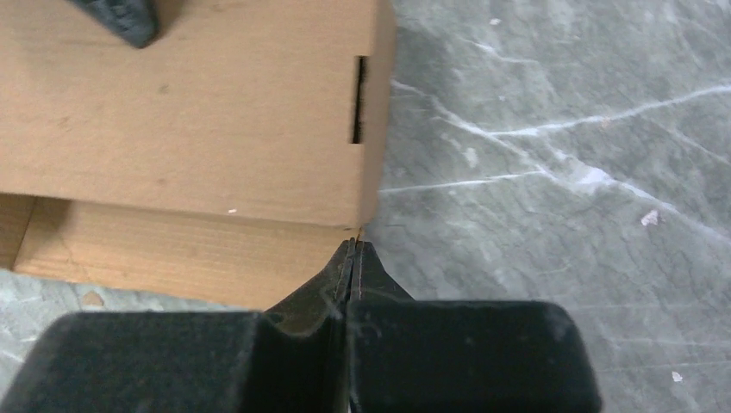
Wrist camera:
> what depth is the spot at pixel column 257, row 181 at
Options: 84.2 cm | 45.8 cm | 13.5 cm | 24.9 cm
13.5 cm
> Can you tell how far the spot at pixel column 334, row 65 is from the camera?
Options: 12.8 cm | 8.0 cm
12.8 cm
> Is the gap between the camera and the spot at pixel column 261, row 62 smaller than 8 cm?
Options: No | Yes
No
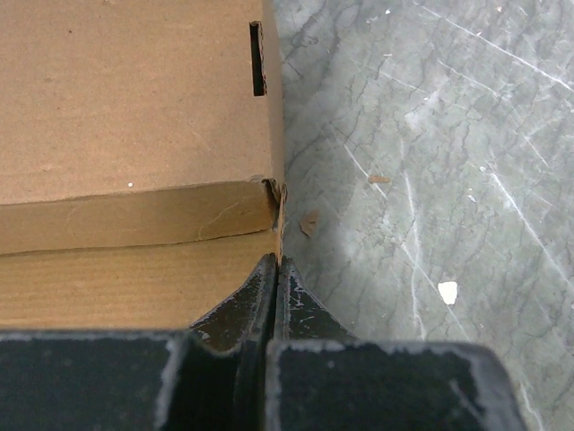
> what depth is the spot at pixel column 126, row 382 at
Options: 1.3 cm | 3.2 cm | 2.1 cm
3.2 cm
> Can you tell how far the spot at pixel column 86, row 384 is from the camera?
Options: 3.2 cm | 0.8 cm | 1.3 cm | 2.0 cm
3.2 cm
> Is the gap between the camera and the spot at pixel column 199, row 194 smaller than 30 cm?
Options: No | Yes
Yes
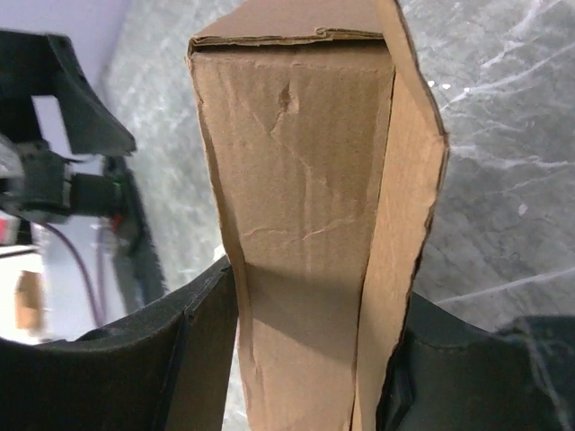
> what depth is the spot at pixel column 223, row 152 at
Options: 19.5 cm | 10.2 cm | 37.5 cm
10.2 cm
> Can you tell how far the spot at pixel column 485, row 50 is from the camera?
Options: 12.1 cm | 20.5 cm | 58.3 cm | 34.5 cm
20.5 cm
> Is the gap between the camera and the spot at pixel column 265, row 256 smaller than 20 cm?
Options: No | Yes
Yes
